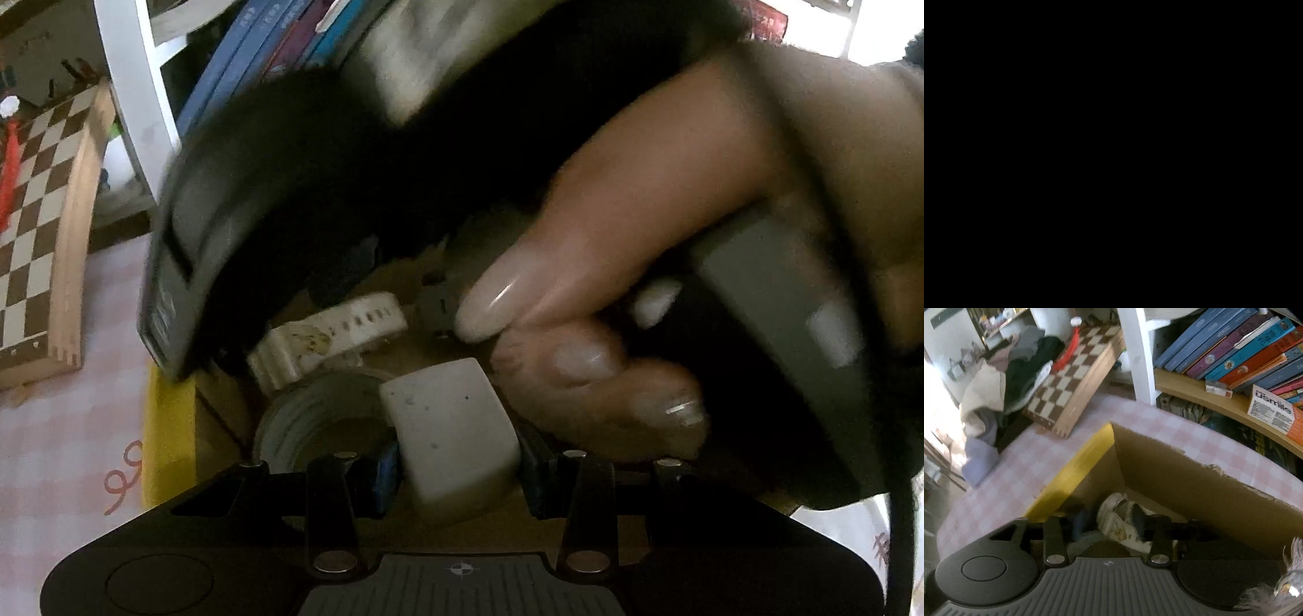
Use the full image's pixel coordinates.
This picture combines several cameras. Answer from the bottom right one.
Input: Which one is deeper in the image, the pink checked tablecloth at (x=1019, y=469) or the open cardboard box at (x=1185, y=473)?
Output: The pink checked tablecloth.
Input: Which is closest to the camera between the point at (x=1243, y=390) and the point at (x=1092, y=482)?
Output: The point at (x=1092, y=482).
Input: Is the white post at (x=1140, y=355) more remote from the camera than the point at (x=1001, y=445)? (Y/N)
Output: N.
Input: What's the spatial distance between the pink checked tablecloth at (x=1019, y=469) and the open cardboard box at (x=1185, y=473)? Roughly is fine. Don't use digits.
Output: Thirty centimetres.
